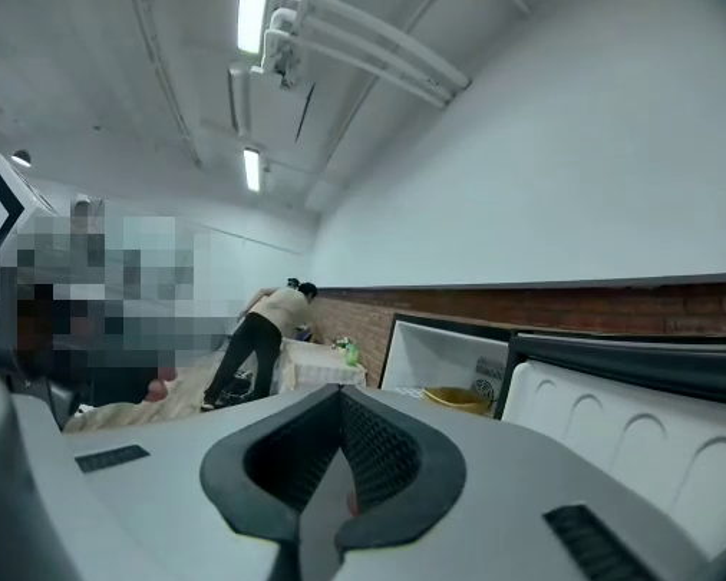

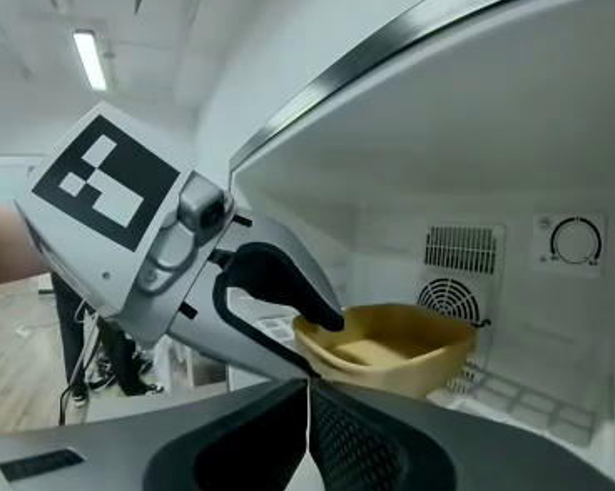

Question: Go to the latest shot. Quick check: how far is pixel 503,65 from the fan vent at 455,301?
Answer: About 0.26 m.

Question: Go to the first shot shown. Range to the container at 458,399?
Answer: The depth is 0.52 m.

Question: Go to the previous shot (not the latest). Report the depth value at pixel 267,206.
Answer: Estimated at 4.13 m.

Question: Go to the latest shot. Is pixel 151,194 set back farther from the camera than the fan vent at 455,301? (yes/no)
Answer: no

